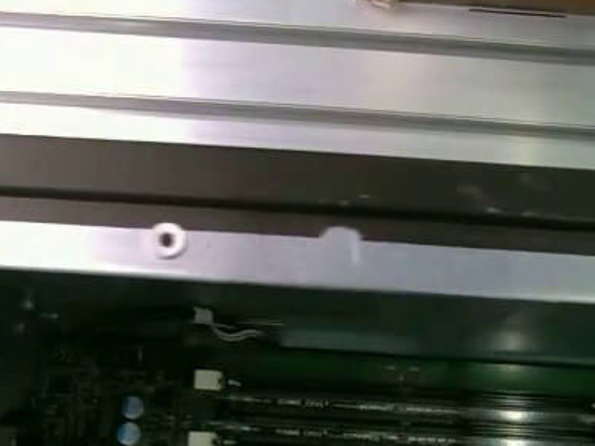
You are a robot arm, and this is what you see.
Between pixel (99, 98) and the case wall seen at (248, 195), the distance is 21 centimetres.
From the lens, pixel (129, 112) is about 27 centimetres away.
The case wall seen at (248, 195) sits 8 centimetres from the camera.
